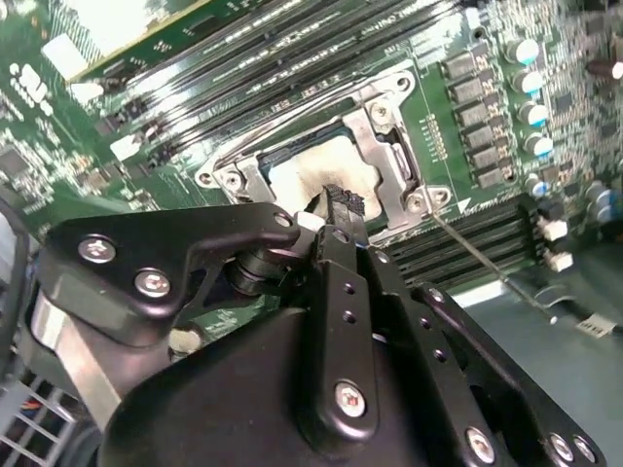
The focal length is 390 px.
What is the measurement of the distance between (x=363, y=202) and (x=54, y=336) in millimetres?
116

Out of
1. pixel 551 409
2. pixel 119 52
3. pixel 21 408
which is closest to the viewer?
pixel 551 409

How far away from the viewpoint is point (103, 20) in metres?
0.142

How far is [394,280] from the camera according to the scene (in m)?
0.114

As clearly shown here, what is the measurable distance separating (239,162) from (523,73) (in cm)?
11.9

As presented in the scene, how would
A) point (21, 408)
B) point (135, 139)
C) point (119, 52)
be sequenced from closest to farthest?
point (119, 52), point (135, 139), point (21, 408)

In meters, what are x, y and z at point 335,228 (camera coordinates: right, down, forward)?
(0.008, -0.001, 0.126)

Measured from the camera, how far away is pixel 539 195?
173mm

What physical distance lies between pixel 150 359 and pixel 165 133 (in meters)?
0.118

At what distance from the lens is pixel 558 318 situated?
0.181 metres

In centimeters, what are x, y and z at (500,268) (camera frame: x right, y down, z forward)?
(10.0, 1.9, 20.2)

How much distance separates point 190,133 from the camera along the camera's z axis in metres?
0.163

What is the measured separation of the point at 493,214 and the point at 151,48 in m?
0.160

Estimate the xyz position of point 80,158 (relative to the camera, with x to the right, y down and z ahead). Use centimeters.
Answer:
(-10.2, -3.3, 17.0)

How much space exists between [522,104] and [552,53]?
0.021 meters

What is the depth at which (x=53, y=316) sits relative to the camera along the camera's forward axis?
68 mm

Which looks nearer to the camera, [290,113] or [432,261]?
[290,113]

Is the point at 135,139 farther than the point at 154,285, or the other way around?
the point at 135,139

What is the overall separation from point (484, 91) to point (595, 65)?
42 millimetres

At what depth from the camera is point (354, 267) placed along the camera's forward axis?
4.36 inches

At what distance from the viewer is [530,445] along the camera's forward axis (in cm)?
7.9

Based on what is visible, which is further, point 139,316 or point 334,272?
point 334,272

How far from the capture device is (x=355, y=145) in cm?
16.0
